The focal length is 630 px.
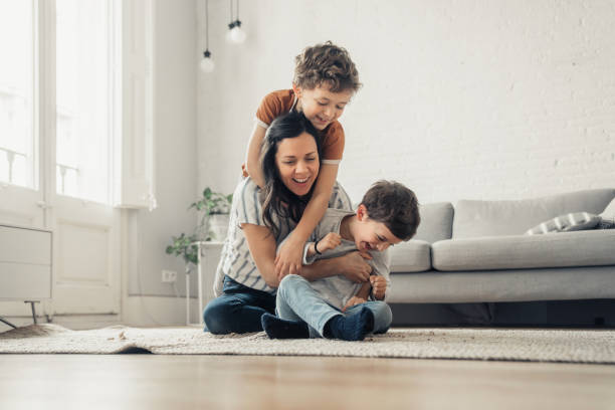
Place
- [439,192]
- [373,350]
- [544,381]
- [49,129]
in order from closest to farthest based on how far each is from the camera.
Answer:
1. [544,381]
2. [373,350]
3. [49,129]
4. [439,192]

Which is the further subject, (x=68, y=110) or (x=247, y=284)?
(x=68, y=110)

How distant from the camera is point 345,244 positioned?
1.88 m

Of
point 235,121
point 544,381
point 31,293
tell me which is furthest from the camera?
point 235,121

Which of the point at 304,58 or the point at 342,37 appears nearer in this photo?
the point at 304,58

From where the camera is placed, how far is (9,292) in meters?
2.64

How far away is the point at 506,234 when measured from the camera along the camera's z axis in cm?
381

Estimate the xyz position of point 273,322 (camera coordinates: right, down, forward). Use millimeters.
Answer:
(-85, 296, 1605)

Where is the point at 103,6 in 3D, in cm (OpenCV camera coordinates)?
(-144, -140, 448)

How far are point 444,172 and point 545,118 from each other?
0.76 m

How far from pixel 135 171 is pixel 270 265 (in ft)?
9.24

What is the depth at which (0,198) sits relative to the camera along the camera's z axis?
338cm

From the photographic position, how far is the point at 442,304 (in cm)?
373

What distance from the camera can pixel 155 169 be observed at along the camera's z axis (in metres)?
4.64

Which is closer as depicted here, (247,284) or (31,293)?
(247,284)

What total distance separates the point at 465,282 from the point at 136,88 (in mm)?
2697

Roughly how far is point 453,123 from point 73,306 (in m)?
2.84

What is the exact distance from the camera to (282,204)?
1952 mm

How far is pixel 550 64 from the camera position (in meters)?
4.27

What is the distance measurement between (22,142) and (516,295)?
282 cm

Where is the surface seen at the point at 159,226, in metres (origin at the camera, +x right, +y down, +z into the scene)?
(-1.13, 0.16, 4.84)

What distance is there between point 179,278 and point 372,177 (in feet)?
5.65

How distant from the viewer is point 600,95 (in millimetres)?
4090
